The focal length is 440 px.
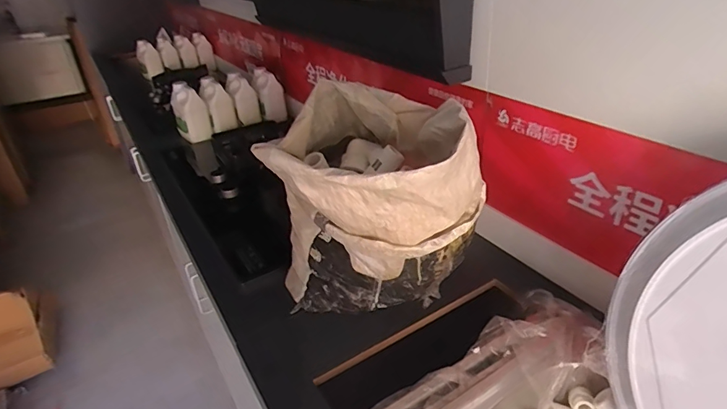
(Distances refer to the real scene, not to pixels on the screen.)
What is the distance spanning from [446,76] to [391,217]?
1.067 feet

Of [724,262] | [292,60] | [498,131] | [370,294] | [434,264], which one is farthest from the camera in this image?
[292,60]

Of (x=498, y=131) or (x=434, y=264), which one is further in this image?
(x=498, y=131)

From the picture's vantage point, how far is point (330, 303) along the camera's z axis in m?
0.723

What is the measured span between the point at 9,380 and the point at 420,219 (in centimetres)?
177.1

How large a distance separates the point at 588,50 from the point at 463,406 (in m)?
0.582

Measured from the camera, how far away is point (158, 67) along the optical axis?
2153 mm

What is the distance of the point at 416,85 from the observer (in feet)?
3.019

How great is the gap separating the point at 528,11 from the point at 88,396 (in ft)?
6.358

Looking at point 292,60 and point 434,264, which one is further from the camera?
point 292,60

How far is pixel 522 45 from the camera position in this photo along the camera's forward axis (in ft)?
2.390

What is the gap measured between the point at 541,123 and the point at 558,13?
0.179m

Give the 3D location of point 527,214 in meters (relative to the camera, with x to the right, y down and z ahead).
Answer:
(0.309, 0.019, 0.832)

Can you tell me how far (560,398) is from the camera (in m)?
0.642

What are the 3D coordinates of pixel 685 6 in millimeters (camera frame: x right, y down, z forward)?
(474, -292, 642)

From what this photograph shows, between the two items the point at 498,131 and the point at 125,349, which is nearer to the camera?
the point at 498,131

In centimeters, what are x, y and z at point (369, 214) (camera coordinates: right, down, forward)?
(0.7, 1.2, 53.8)

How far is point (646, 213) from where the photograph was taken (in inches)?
23.71

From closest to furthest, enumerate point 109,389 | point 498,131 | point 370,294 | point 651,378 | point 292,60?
point 651,378, point 370,294, point 498,131, point 292,60, point 109,389

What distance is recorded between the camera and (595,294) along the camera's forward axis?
69.0cm

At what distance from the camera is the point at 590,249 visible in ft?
2.458

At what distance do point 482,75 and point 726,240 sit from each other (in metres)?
0.441

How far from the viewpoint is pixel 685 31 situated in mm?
657
